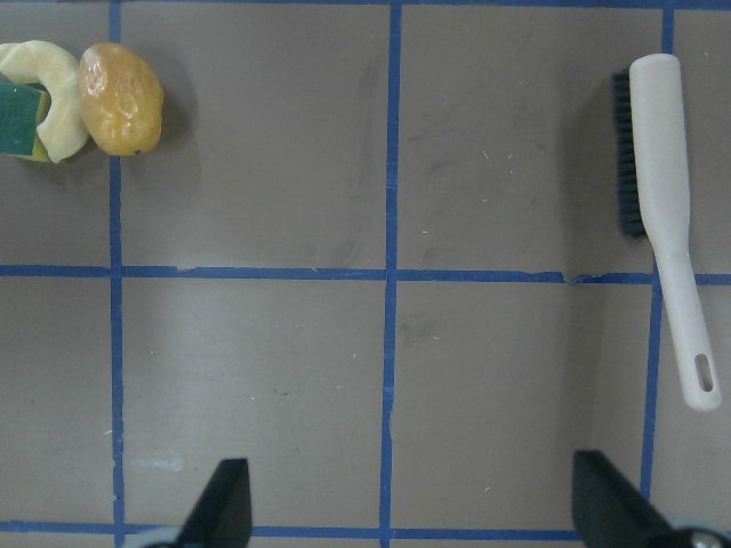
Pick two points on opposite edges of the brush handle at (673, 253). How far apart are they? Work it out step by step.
True span ≈ 26.7 cm
Edges: (649, 56), (693, 407)
Apparent span = √((693 − 649)² + (407 − 56)²) = 354 px
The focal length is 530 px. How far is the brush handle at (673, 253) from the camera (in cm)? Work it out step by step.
Distance from the camera = focal length × true span ÷ apparent span = 530 × 26.7 ÷ 354 = 40.0 cm
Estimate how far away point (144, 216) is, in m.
0.47
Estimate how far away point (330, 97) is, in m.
0.46
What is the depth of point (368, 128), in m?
0.46
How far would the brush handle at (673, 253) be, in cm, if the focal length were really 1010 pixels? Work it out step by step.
Distance from the camera = focal length × true span ÷ apparent span = 1010 × 26.7 ÷ 354 = 76.2 cm
